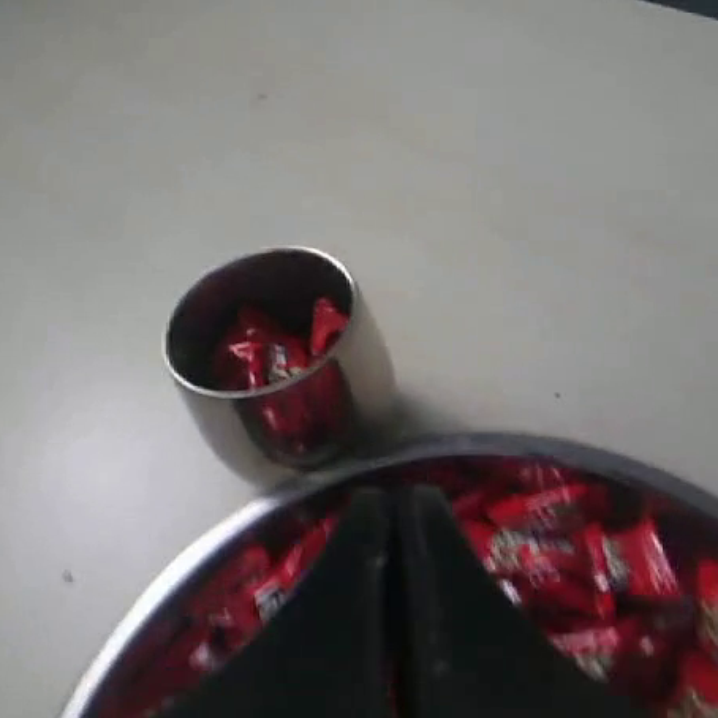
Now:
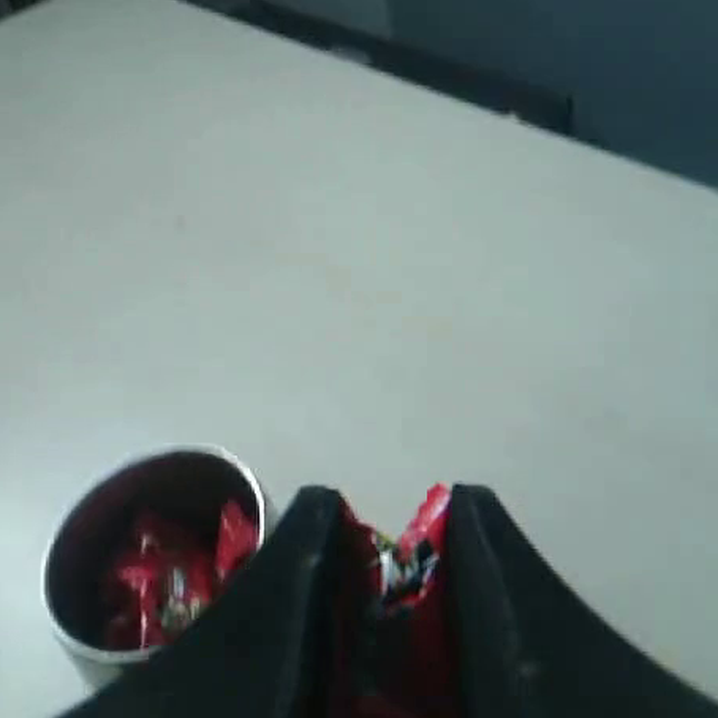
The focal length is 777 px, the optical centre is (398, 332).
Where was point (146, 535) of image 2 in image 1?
[250, 327]
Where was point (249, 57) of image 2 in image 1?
out of view
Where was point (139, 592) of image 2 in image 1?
[247, 359]
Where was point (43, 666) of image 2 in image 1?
[160, 450]
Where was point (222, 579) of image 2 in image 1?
[317, 356]
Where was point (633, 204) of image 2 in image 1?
[708, 51]
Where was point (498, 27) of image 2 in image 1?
out of view
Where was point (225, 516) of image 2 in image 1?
[318, 305]
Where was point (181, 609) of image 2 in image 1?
[282, 373]
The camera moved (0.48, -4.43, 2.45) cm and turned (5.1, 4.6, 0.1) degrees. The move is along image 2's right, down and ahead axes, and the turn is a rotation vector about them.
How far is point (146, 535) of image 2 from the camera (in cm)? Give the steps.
Same point in image 1: (250, 327)
Lens distortion: small
With the camera's turn undone = (250, 327) rotated by (-5.1, -4.6, -0.1) degrees = (184, 397)
Shift in y = 397 - 535 = -138 px
Pixels from centre = 397 - 332 = 65 px
Depth = (focal length * move down - pixels from centre * move ahead) / shift = (777 * (-4.43) - 65 * 2.45) / (-138) = (-3442.11 - 159.25) / (-138) = -3601.36 / (-138) = 26.1 cm
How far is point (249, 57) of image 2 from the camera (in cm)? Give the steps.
Same point in image 1: out of view, so can't triangulate
Depth ~ 62.0 cm
